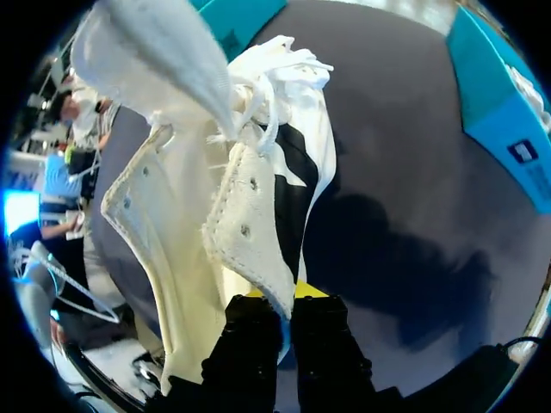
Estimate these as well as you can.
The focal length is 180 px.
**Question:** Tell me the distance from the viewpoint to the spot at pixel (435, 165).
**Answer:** 0.171 metres.

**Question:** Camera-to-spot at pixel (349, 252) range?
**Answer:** 0.200 metres.

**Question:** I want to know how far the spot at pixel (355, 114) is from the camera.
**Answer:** 0.198 metres.

